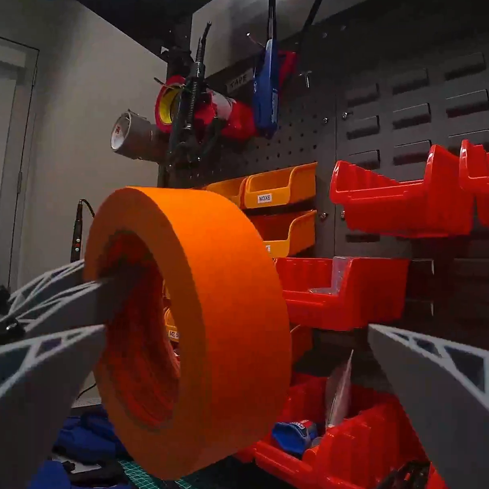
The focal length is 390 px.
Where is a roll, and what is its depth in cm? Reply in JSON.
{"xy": [220, 332], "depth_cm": 12.2}
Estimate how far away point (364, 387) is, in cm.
51.0
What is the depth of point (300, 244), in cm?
55.5
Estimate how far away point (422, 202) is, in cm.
33.2
